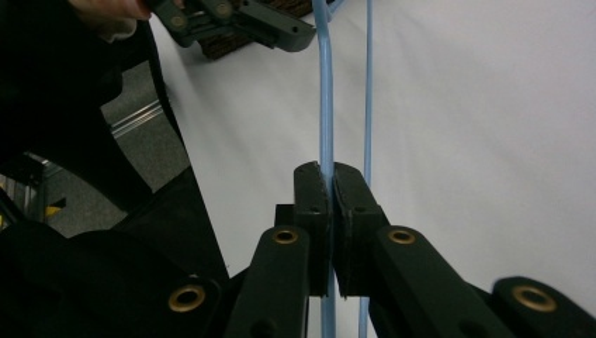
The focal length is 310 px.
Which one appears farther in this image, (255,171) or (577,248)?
(255,171)

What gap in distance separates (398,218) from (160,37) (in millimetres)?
382

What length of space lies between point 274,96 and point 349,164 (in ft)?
0.357

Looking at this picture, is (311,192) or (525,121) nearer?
(311,192)

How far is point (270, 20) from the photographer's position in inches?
5.79

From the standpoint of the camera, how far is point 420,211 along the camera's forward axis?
20.9 centimetres

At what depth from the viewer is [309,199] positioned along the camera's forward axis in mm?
84

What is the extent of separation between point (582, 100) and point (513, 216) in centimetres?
10.9

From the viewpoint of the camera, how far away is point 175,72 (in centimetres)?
36.0

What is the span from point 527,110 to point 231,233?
0.243 metres

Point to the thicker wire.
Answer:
(325,90)

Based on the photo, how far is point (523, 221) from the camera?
19.0cm

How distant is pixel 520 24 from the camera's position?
270 millimetres

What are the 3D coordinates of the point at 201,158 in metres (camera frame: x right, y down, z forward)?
(-0.088, -0.009, 0.282)

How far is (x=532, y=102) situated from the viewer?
230 millimetres

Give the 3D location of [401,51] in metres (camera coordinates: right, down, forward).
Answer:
(0.099, -0.111, 0.289)

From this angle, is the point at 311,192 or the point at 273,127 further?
the point at 273,127

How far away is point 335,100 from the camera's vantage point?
10.97 inches
